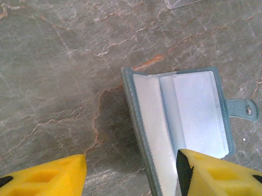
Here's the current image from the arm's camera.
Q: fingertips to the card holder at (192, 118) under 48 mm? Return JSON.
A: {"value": false}
